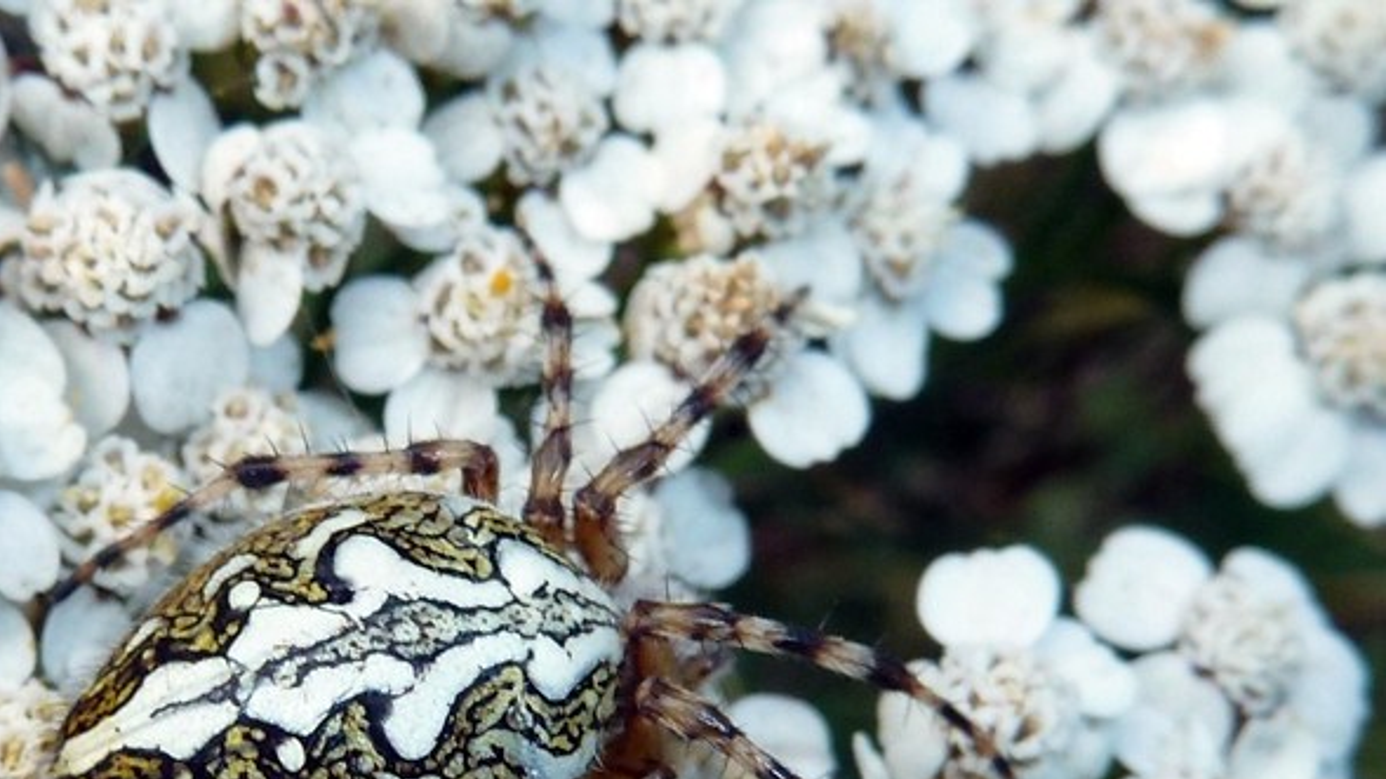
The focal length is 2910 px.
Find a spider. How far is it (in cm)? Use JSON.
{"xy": [434, 681], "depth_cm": 6.0}
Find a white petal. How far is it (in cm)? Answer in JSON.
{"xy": [989, 598], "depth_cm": 6.8}
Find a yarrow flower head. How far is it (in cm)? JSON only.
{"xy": [285, 215], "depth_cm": 6.4}
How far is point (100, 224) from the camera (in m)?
0.064
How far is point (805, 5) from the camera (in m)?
0.070
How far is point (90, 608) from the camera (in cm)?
6.4
